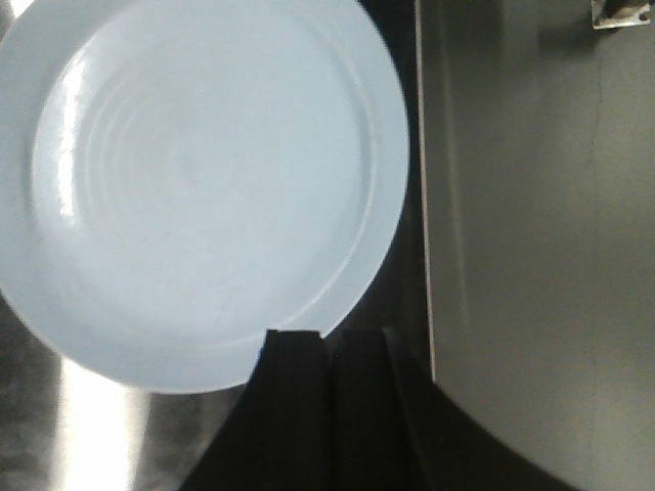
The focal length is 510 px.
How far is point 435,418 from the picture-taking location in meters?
0.080

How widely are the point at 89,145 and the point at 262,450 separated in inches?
7.91

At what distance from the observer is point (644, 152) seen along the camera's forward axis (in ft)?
3.155

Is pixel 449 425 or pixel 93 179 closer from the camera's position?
pixel 449 425

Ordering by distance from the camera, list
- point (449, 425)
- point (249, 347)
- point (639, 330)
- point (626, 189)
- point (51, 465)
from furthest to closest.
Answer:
point (626, 189)
point (639, 330)
point (51, 465)
point (249, 347)
point (449, 425)

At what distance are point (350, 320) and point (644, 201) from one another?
91.4 centimetres

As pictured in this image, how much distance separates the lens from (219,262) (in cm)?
22.8

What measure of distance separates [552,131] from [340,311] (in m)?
0.851

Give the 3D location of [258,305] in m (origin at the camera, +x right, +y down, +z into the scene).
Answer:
(-0.030, 0.034, 0.224)

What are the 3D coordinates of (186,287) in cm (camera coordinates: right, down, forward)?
(-6.3, 2.7, 22.9)

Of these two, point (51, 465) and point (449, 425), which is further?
point (51, 465)

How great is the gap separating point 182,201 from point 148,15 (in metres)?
0.085

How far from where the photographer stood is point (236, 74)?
8.98 inches

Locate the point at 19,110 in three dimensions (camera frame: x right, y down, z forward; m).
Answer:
(-0.136, -0.053, 0.228)

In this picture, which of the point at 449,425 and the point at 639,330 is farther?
the point at 639,330

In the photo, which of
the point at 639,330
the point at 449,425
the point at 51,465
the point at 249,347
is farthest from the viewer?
the point at 639,330

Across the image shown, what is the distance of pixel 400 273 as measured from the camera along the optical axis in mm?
232

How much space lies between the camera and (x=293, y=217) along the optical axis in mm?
224

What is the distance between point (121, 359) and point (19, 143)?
10.7cm

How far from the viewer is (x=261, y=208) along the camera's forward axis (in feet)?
0.742

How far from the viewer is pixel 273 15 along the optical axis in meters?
0.225

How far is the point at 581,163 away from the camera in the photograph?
94.0 centimetres

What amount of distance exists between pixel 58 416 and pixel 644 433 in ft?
3.321
